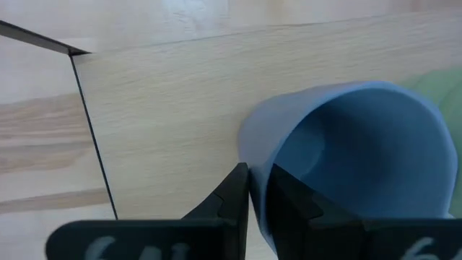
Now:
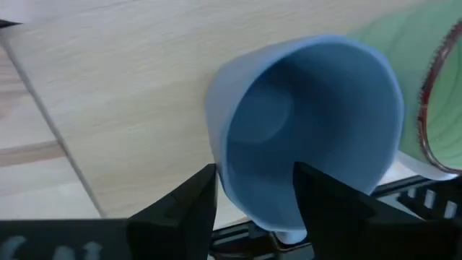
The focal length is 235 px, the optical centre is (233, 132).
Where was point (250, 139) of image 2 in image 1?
hidden
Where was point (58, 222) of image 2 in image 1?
on the gripper
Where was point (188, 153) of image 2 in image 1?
hidden
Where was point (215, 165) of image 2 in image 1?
on the gripper
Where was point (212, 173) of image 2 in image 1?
on the gripper
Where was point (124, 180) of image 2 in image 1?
hidden
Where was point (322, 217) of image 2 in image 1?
on the gripper
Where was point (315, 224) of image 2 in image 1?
on the gripper
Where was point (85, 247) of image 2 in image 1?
on the gripper
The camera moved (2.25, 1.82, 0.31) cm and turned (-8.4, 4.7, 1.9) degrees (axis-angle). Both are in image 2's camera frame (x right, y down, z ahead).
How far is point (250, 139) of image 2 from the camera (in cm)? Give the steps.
Match in image 1: hidden, so can't triangulate
Estimated depth ≈ 19.8 cm
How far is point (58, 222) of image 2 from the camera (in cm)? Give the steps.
Match in image 1: it moves with the camera, so can't triangulate
Estimated depth ≈ 3.6 cm
